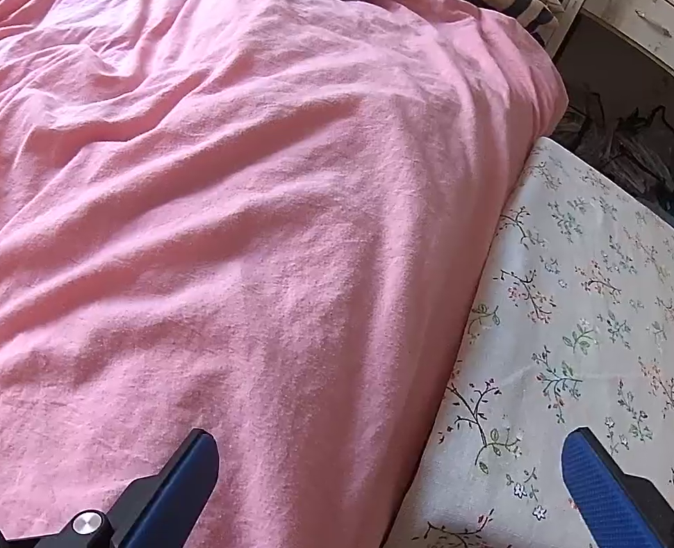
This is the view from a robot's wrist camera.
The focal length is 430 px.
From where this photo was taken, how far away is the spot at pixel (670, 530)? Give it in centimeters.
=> 5.3 centimeters
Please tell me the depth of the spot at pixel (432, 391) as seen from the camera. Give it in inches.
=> 8.8 inches
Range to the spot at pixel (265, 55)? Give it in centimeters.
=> 30.9 centimeters
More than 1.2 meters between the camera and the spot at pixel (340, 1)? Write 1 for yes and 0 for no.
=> 0
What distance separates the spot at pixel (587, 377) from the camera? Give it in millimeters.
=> 263 millimeters
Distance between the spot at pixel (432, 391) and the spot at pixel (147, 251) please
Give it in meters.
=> 0.164 meters
